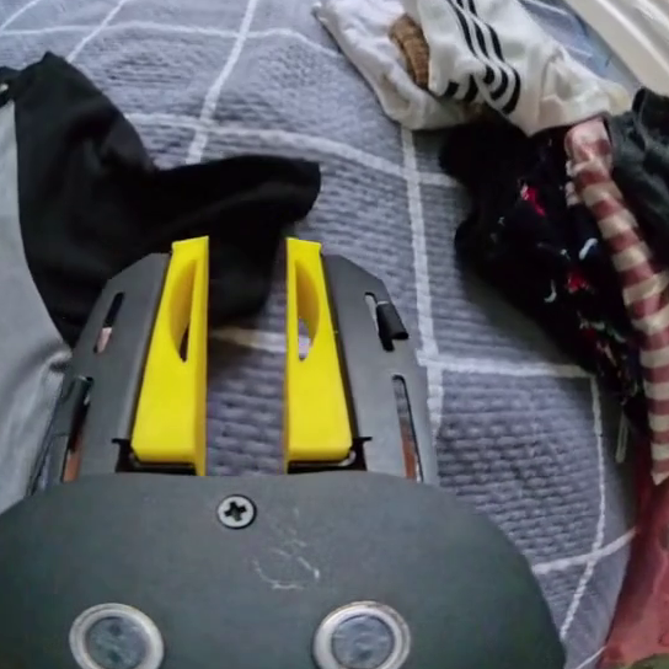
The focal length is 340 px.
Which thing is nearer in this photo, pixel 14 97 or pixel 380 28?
pixel 14 97

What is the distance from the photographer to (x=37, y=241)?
182mm

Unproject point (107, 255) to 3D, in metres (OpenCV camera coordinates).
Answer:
(-0.153, -0.048, 0.195)

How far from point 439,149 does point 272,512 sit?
1.168 ft

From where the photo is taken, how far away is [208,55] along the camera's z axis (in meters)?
0.265

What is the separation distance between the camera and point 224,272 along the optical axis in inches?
8.74

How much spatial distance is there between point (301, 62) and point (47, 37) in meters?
0.357

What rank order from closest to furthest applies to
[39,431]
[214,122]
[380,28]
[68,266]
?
[39,431], [68,266], [214,122], [380,28]

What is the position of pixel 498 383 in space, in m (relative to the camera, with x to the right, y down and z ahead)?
(0.125, 0.041, 0.256)

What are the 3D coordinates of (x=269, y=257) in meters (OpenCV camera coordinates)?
(-0.045, -0.053, 0.235)

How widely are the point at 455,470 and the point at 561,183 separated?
25.7 cm

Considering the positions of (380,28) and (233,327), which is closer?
(233,327)

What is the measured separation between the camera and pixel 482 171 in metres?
0.281

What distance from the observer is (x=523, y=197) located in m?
0.248

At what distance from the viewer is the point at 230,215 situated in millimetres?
224

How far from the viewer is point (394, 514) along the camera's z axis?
2.22 inches

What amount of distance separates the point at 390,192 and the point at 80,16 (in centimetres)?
49.3

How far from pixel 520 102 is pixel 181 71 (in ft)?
1.106

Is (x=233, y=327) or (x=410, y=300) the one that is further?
(x=410, y=300)

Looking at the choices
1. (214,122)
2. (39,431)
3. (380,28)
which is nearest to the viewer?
(39,431)

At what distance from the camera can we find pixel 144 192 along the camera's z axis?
0.207 meters

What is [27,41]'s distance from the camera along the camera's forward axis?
0.210m

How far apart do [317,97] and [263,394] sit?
27.7cm
